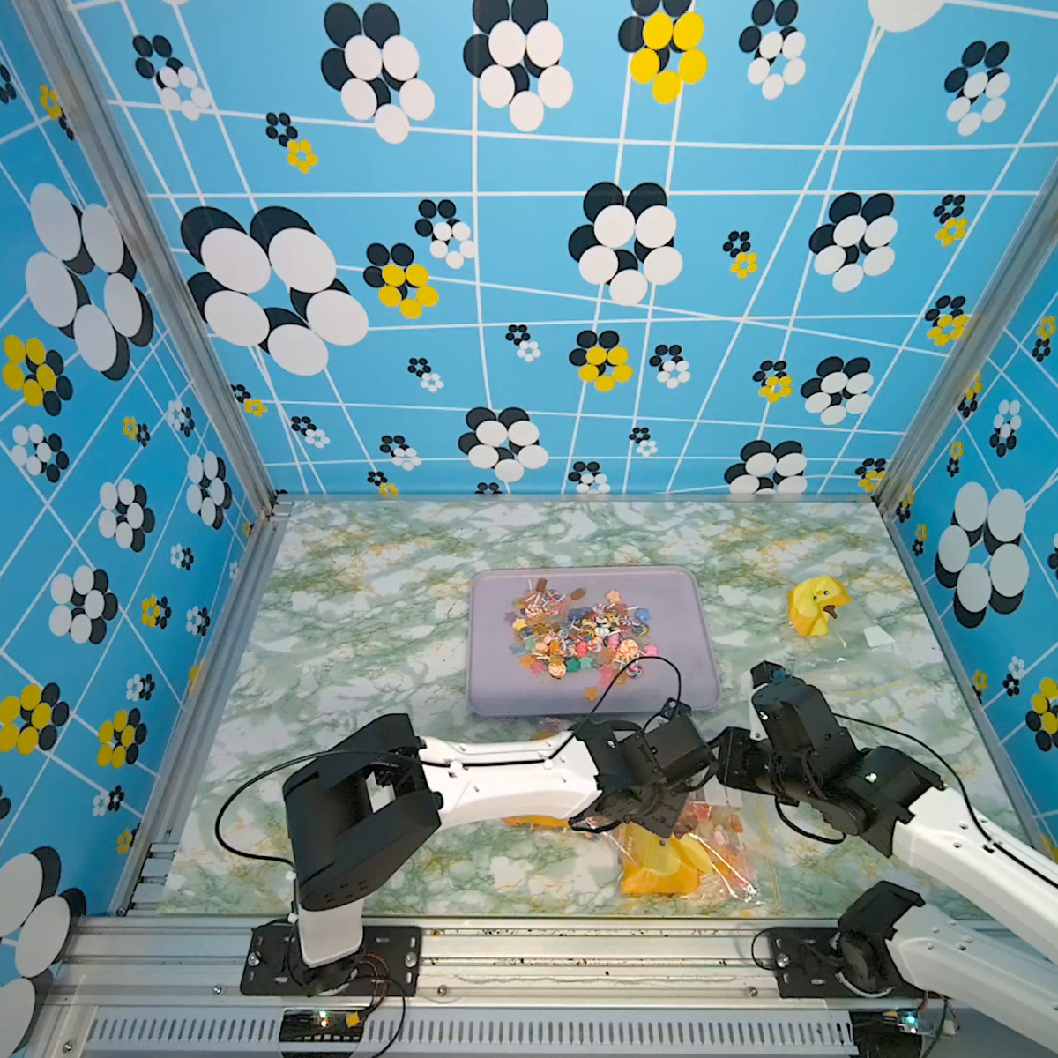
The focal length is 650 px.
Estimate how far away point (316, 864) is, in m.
0.46
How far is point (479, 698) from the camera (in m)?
0.97
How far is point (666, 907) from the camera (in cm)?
79.3
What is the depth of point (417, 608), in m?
1.07
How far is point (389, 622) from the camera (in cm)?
105.9
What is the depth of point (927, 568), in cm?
114.7
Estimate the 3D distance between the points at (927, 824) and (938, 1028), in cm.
34.6
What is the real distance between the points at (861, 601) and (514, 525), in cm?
60.5
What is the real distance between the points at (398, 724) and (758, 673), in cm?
46.6
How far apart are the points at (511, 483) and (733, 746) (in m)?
0.69
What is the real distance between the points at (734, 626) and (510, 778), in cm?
63.6
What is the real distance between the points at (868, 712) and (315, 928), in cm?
78.9
